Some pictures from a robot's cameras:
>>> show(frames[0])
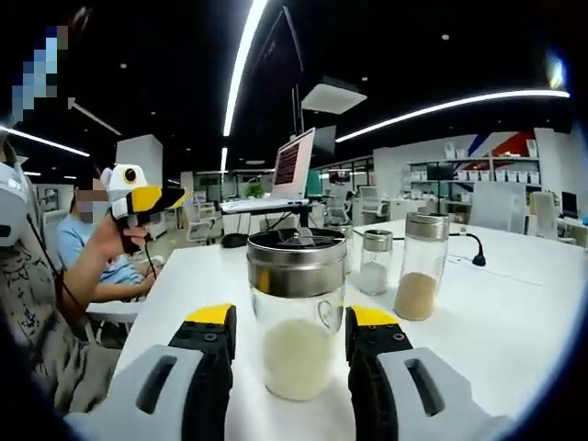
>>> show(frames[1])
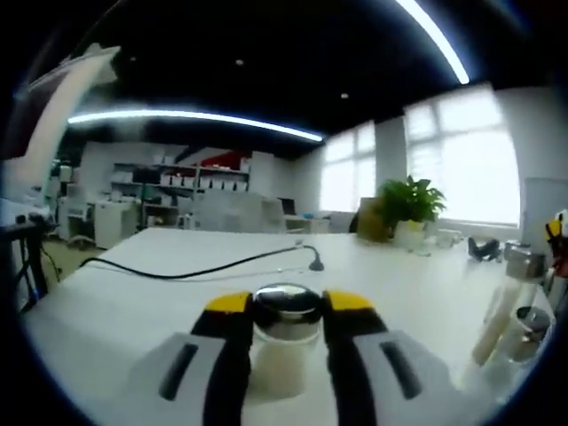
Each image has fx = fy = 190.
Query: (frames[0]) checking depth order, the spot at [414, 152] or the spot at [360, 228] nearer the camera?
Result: The spot at [360, 228] is the nearer one.
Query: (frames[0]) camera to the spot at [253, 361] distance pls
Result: Roughly 0.14 m from the viewpoint.
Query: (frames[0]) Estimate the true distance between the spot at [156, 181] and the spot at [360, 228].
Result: 5.07 m
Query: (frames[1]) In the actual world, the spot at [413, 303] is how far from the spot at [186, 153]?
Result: 5.50 m or so.
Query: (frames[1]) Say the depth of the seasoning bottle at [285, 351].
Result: Its depth is about 0.15 m.
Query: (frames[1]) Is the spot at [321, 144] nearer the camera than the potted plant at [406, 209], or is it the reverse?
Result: The potted plant at [406, 209], by the look of it.
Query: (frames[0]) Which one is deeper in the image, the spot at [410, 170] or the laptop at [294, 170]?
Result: The spot at [410, 170] is the more distant one.
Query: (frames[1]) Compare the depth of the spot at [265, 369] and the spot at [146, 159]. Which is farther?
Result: The spot at [146, 159] is the more distant one.
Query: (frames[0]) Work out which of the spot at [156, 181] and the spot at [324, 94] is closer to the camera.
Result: Closer: the spot at [324, 94]
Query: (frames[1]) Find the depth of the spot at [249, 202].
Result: It's roughly 1.39 m from the lens.
